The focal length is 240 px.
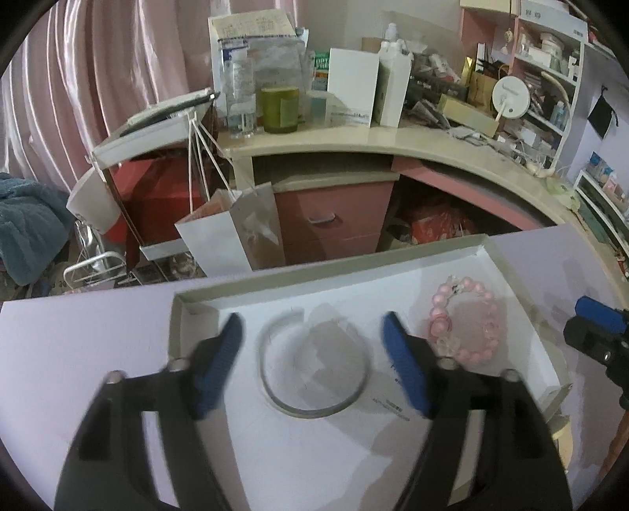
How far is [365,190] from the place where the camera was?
21.86 inches

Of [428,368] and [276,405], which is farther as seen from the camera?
[276,405]

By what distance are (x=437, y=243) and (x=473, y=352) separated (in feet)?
0.33

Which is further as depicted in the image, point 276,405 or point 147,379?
point 276,405

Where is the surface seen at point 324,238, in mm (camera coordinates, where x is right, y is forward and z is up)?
(30, 638, 51)

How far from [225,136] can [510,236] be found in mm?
519

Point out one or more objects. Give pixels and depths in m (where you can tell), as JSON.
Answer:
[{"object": "pink bead bracelet", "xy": [464, 326]}, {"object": "paper bag", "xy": [236, 232], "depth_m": 0.400}, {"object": "cluttered desk", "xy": [393, 138], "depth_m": 0.474}, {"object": "grey open bangle", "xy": [315, 412]}, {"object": "white tray", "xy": [334, 271], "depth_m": 0.184}]

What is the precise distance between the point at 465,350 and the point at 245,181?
16.88 inches

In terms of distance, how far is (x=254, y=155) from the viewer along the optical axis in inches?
15.62

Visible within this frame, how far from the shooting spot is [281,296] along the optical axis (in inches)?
7.18

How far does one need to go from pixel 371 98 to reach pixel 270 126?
0.772 feet

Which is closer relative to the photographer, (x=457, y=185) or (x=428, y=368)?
(x=428, y=368)

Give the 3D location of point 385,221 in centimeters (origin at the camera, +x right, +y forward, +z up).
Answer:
(26.1, 84.7, 12.8)

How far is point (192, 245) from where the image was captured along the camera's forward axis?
41.6cm

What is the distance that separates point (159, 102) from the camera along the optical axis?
1.623ft

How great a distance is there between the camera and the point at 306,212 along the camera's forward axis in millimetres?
560

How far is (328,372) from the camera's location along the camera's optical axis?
0.15 m

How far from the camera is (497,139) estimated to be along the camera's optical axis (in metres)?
0.57
